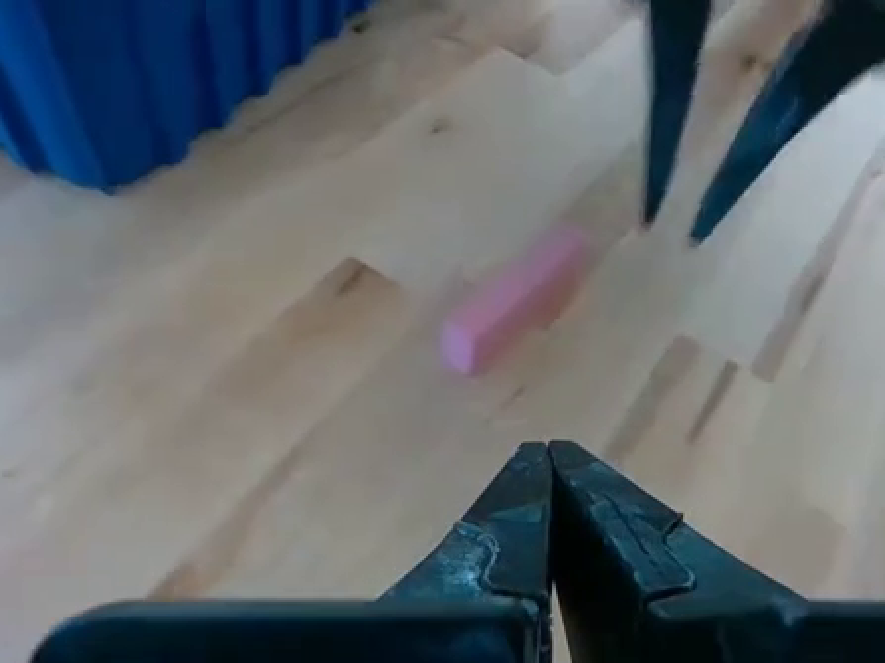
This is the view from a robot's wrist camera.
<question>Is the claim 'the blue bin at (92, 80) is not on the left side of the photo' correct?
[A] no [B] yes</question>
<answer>A</answer>
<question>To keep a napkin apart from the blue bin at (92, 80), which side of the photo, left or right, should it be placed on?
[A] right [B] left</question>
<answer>A</answer>
